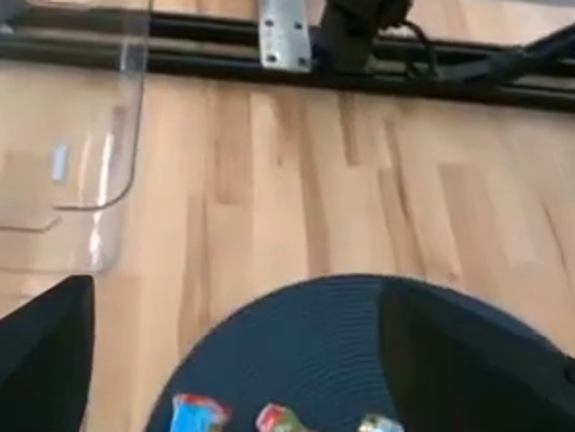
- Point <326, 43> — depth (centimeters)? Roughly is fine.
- Approx. 62 cm
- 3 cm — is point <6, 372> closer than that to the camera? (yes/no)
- No
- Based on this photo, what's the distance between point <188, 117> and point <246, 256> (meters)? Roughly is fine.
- Approx. 0.16 m
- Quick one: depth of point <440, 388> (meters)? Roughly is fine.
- Approx. 0.09 m
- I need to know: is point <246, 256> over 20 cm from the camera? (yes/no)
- Yes
